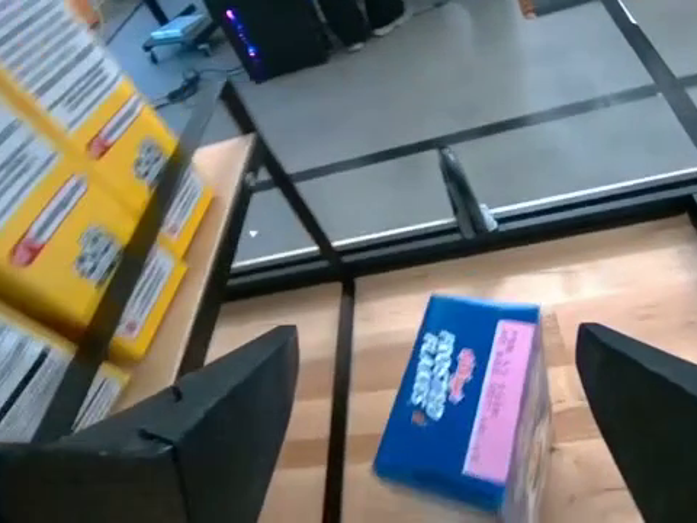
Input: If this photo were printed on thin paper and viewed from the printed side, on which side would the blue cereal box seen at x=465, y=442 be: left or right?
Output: right
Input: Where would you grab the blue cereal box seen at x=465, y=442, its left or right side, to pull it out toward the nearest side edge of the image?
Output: right
